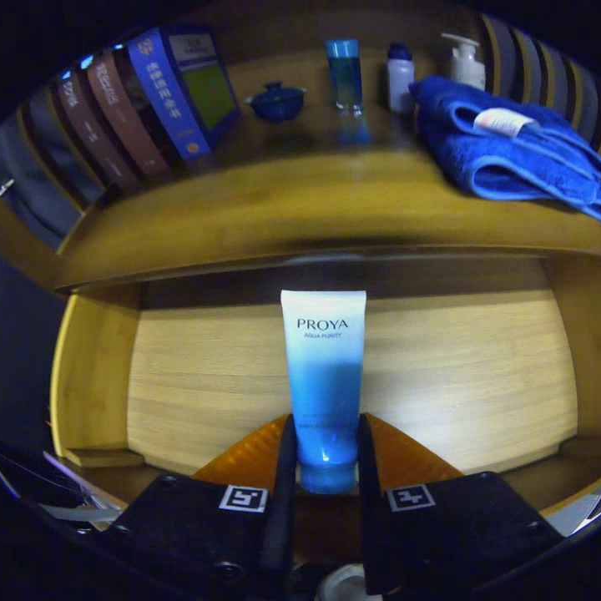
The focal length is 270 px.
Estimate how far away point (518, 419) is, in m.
0.17
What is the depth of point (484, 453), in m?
0.16
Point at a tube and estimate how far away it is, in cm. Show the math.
Pixel: (325, 375)
Edge pixels: (290, 392), (361, 392)
Span in the image = 361 - 290 = 71 px
True span ≈ 3.0 cm
Distance from the camera = focal length * true span / span in the image = 270 * 3.0 / 71 = 11.4 cm
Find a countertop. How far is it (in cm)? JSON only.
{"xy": [306, 209], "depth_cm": 15.4}
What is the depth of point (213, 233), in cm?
15.4
